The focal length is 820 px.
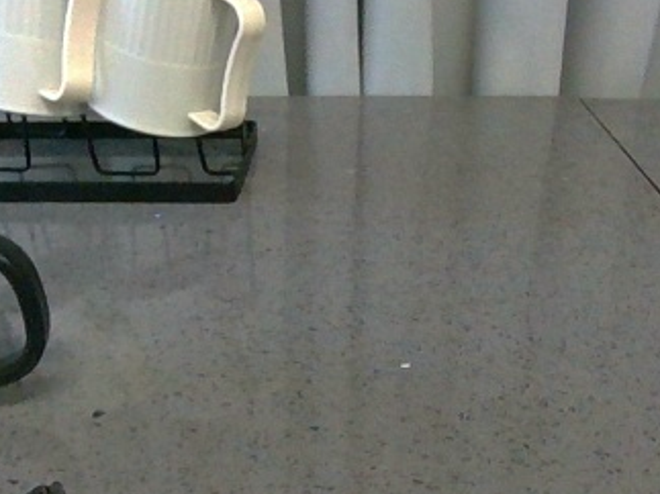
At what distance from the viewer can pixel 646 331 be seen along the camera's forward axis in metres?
0.369

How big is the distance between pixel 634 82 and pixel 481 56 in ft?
0.449

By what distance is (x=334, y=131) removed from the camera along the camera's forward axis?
647 millimetres

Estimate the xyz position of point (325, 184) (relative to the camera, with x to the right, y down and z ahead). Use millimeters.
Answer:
(-3, -40, 540)

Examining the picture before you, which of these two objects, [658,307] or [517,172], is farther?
[517,172]

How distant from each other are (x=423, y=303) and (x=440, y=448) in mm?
110

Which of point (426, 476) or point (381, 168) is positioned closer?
point (426, 476)

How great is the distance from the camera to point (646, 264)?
429 millimetres

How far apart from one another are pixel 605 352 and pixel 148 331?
0.665 ft

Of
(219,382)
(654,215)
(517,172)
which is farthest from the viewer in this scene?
(517,172)

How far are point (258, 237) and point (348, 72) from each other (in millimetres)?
324

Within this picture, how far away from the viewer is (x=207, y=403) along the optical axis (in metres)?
0.316

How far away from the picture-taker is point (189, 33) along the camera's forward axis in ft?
1.440

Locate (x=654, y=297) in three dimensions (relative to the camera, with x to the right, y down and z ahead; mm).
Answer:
(157, 25, 397)

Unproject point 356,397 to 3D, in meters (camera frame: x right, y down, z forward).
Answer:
(0.011, 0.060, 0.321)

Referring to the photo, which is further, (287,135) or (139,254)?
(287,135)

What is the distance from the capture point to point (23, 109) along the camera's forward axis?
46.2 cm

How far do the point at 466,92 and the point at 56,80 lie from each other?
40.5 centimetres

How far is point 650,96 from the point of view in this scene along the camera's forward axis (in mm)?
743

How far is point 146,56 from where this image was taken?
44.3cm

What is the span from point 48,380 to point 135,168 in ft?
0.849

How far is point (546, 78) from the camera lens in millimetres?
732

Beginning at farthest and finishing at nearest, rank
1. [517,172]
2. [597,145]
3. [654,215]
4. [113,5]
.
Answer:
[597,145] > [517,172] > [654,215] > [113,5]
